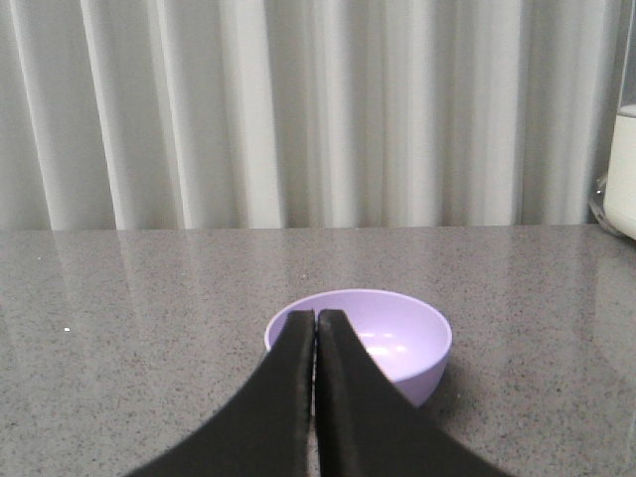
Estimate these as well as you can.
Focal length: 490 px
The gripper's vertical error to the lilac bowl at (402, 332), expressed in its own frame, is 0.155 m down.
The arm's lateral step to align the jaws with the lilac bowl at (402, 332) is 0.071 m right.
